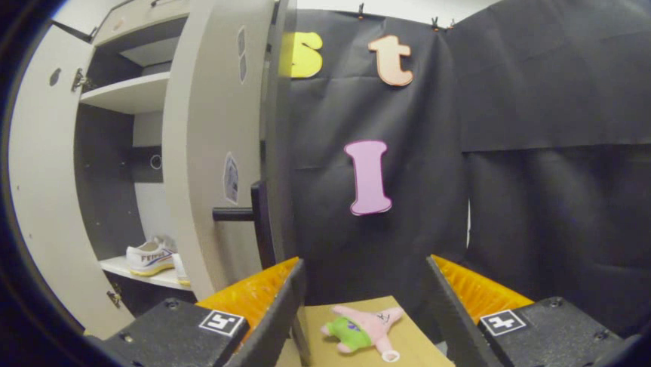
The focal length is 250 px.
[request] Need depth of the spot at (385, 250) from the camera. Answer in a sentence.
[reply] The distance from the camera to the spot at (385, 250) comes out to 1004 mm.
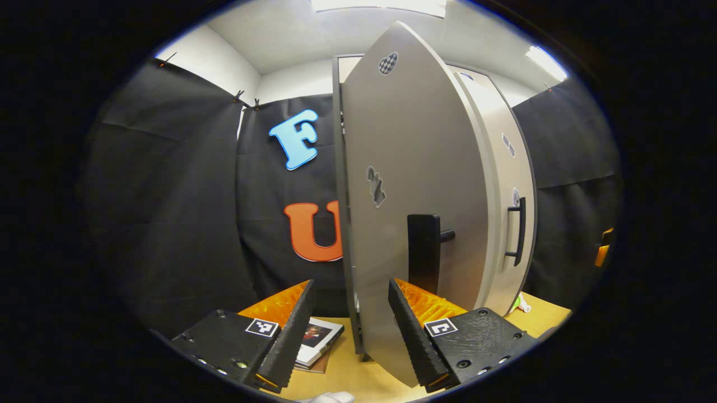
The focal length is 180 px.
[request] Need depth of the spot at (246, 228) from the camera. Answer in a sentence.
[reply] The distance from the camera to the spot at (246, 228) comes out to 736 mm.
